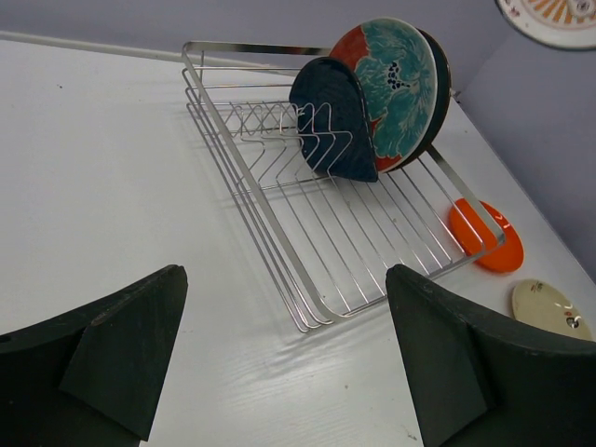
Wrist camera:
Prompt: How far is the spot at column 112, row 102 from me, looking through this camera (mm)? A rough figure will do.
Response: roughly 507 mm

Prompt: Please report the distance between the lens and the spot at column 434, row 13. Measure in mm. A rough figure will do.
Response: roughly 736 mm

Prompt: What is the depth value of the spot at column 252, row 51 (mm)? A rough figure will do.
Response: roughly 523 mm

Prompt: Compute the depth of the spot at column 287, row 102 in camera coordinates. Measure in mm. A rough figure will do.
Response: roughly 642 mm

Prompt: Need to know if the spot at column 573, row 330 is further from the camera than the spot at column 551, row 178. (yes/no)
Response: no

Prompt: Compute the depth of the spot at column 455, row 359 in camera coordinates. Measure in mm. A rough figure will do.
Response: roughly 84 mm

